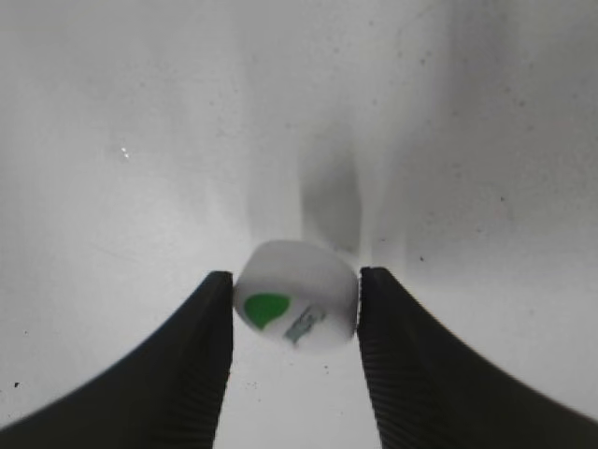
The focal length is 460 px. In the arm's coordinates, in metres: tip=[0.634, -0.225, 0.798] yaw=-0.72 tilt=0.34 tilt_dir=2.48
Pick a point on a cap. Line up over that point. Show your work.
Cap: pixel (297, 304)
Where the gripper would land: (296, 303)
Error right in the image ≈ 0.004 m
Error up in the image ≈ 0.010 m
Image right, in the arm's axes = (cos(yaw), sin(yaw)) = (cos(-0.72), sin(-0.72)) = (0.752, -0.659)
Image up, in the arm's axes = (-sin(yaw), cos(yaw)) = (0.659, 0.752)
Move = error right × image right + error up × image up = 0.004 × (0.752, -0.659) + 0.010 × (0.659, 0.752) = (0.010, 0.005) m
Target = tip + move = (0.634, -0.225) + (0.010, 0.005) = (0.644, -0.220) m
Distance to move = √(0.010² + 0.005²) = 0.011 m
Lined up already (within 0.02 m)? 0.011 < 0.02, so yes
